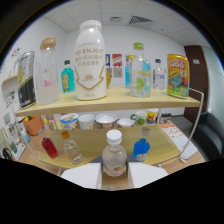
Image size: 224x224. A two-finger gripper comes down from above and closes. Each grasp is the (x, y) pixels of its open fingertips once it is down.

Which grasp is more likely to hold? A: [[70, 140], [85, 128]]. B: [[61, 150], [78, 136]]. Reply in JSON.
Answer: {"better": "B", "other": "finger_hits_object"}

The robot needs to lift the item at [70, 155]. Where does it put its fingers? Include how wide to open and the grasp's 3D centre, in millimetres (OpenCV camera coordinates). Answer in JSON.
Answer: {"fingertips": [[61, 150], [78, 136]], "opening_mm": 61, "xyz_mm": [-99, 71, 179]}

